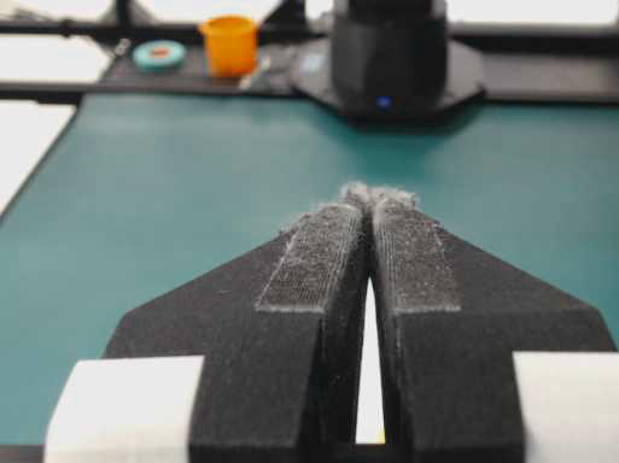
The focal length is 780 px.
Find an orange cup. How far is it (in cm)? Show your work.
Position in the image: (232, 34)
Opposite edges: (207, 53), (256, 39)
Size in pixels = √((256 - 207)² + (53 - 39)²) = 51 px
Real size ≈ 5.6 cm
Distance = focal length · real size / size in pixels = 780 · 5.6 / 51 = 85.6 cm
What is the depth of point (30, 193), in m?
0.667
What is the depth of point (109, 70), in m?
0.884
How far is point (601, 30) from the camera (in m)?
0.979
